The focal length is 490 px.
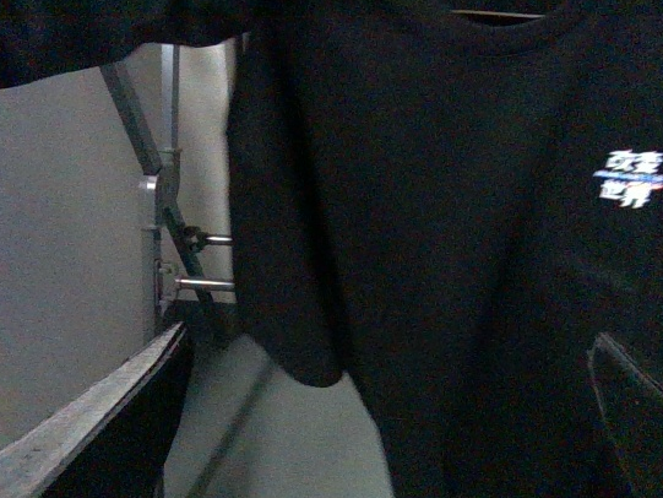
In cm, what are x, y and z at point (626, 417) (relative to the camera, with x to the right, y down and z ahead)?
(5.4, 3.1, 8.7)

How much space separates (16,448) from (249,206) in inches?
12.40

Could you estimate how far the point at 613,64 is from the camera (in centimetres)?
26.6

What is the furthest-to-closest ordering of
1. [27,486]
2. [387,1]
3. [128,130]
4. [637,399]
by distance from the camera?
[128,130] → [387,1] → [637,399] → [27,486]

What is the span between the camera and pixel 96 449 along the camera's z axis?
68 mm

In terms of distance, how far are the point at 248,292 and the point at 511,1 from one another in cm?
29.2

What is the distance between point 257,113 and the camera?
0.322m

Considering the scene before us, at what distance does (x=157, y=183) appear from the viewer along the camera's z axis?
1.045 m

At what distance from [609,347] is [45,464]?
97 mm

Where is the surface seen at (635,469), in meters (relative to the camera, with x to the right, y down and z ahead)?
(0.054, 0.039, 0.085)

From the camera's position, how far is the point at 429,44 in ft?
0.895

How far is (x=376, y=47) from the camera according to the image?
0.280 metres

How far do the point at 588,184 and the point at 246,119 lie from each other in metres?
0.222

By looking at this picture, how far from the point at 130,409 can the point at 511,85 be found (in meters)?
0.268

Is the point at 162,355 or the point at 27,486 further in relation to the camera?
the point at 162,355

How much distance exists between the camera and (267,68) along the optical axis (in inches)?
12.15

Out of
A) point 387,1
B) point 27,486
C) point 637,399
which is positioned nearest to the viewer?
point 27,486

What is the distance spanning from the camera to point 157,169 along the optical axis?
3.440ft

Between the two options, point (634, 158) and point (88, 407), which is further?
point (634, 158)

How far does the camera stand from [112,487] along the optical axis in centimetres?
7.3

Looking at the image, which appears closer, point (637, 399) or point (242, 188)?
point (637, 399)

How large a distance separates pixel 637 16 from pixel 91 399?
306 millimetres

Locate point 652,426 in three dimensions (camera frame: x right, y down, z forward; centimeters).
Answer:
(5.5, 3.0, 8.1)
